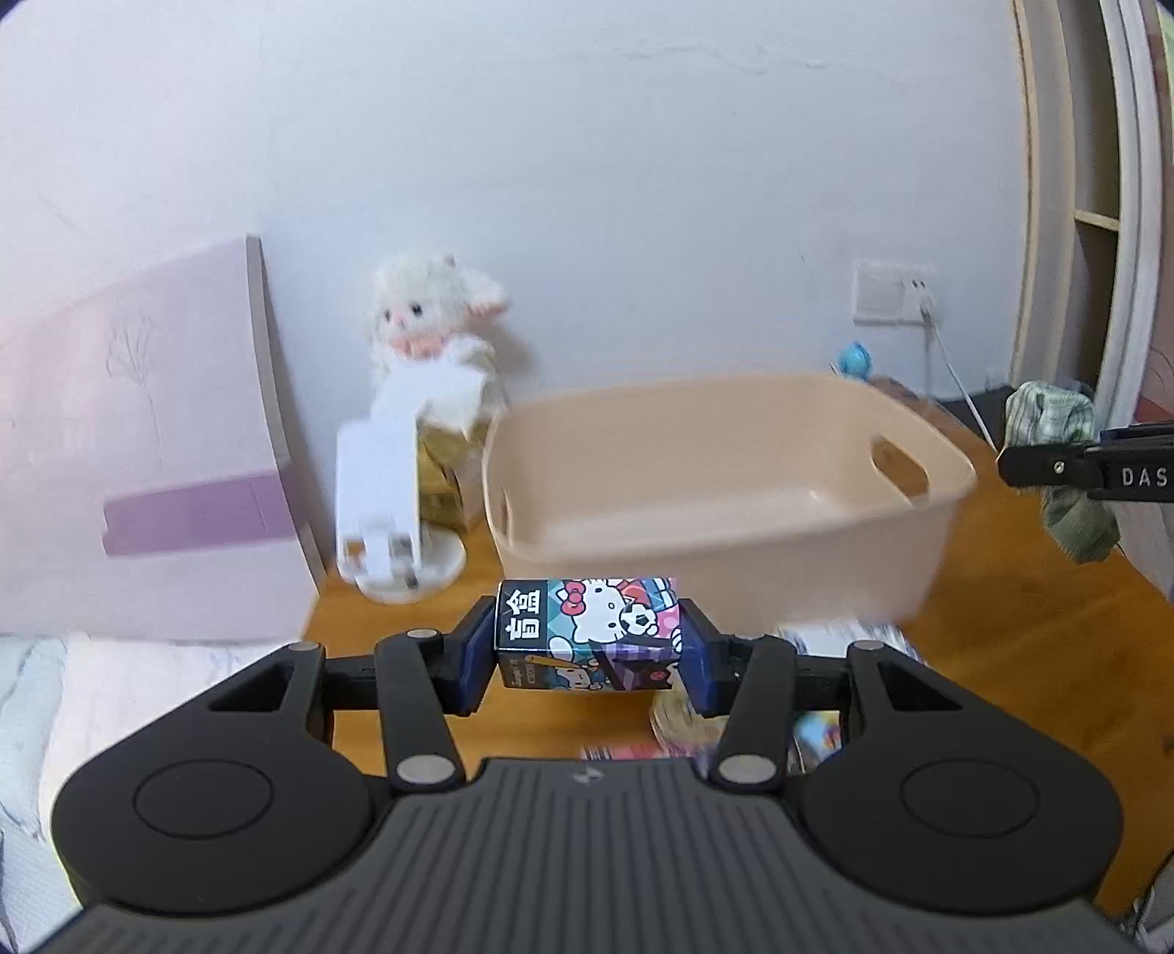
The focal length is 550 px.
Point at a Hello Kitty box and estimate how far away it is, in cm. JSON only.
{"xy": [588, 632], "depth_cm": 13.4}
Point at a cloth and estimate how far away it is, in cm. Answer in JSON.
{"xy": [1048, 417], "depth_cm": 18.0}
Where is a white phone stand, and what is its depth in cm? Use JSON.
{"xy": [389, 500], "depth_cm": 37.8}
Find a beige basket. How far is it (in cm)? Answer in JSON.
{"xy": [734, 514], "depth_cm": 45.9}
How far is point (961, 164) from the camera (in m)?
0.595
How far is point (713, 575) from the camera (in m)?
0.253
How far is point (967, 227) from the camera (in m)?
0.649
